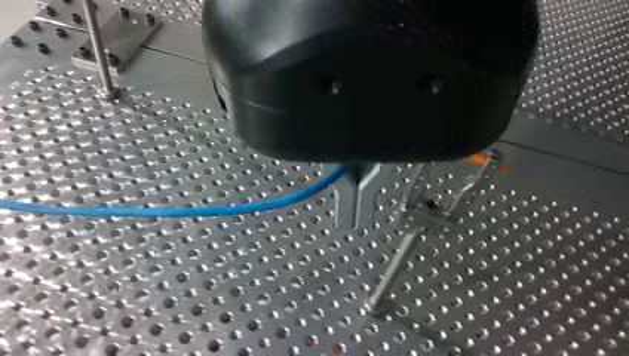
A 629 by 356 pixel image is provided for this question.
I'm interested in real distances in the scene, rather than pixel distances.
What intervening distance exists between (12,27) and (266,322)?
0.45 meters

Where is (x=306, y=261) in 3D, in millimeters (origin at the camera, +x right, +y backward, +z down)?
(-9, -350, 57)

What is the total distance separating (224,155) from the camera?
15.84 inches

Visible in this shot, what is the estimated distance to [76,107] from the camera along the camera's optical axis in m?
0.41

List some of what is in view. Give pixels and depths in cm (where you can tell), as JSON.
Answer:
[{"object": "post", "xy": [401, 257], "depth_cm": 28.3}, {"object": "blue cable", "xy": [178, 212]}]

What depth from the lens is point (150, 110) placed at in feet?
1.39

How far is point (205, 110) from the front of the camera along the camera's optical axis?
436mm

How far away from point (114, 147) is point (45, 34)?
0.602 ft

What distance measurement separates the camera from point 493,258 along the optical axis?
0.38 meters

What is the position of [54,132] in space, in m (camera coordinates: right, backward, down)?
(-0.229, -0.393, -0.048)

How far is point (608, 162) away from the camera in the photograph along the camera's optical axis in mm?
474

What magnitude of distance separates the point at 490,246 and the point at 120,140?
0.33m

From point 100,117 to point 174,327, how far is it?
21.5 cm

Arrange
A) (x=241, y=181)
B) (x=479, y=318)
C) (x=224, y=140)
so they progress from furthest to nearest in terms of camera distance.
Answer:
(x=224, y=140) > (x=241, y=181) > (x=479, y=318)

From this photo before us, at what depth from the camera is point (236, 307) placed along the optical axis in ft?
1.03

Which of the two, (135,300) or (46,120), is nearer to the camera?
(135,300)

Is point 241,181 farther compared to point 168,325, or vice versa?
point 241,181

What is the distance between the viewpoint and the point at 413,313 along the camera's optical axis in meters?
0.33
